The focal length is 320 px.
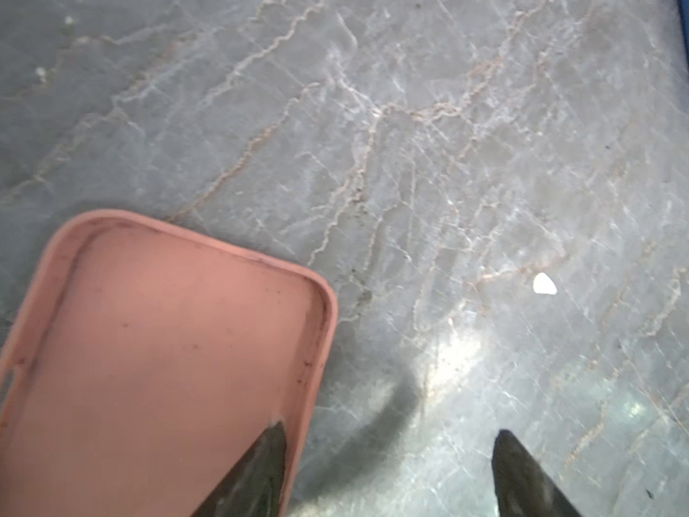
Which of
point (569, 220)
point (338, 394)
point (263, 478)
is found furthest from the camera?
point (569, 220)

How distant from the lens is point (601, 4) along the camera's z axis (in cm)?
14.5

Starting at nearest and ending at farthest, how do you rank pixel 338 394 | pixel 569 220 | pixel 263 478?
1. pixel 263 478
2. pixel 338 394
3. pixel 569 220

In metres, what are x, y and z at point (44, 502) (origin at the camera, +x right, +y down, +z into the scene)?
(-0.076, 0.059, 0.095)

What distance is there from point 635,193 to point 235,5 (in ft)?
0.633

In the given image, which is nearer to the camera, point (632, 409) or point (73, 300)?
point (73, 300)

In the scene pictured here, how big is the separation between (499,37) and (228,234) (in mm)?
134

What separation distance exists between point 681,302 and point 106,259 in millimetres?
253

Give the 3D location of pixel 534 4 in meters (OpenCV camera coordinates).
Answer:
(0.088, -0.109, 0.136)

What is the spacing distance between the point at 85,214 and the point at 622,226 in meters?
0.212

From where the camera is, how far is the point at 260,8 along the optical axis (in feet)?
0.367

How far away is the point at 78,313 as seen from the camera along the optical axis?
0.098 metres

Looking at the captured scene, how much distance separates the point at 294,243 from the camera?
111 millimetres

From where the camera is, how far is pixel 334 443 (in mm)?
111

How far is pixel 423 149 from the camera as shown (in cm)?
12.2

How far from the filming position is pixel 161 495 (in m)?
0.099

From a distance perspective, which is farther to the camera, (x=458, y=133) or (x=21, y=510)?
(x=458, y=133)

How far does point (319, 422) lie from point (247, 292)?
0.047 meters

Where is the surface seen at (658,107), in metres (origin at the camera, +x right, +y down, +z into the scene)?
(0.171, -0.077, 0.152)

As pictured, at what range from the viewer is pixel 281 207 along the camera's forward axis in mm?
111

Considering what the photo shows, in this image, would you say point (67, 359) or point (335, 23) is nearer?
point (67, 359)

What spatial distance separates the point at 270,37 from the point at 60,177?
0.072 metres

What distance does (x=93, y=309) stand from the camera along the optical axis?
98 mm
